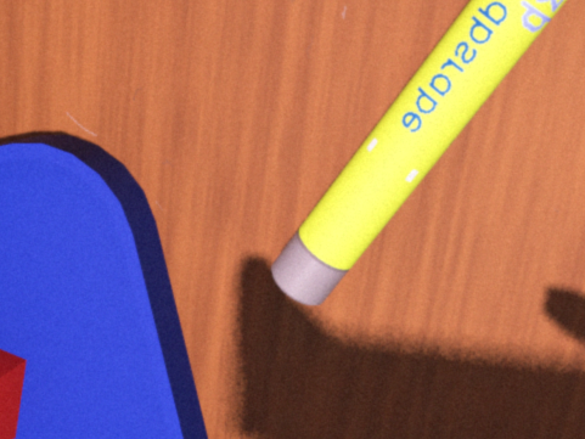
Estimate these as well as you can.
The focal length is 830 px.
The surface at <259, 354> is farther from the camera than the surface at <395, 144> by 4 cm.
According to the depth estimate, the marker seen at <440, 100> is 17 cm from the camera.
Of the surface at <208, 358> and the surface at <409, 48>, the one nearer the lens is the surface at <409, 48>.
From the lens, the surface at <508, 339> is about 19 cm away.
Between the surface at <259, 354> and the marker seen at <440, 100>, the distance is 8 cm.
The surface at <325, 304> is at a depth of 20 cm.
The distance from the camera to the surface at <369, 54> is 18 cm.
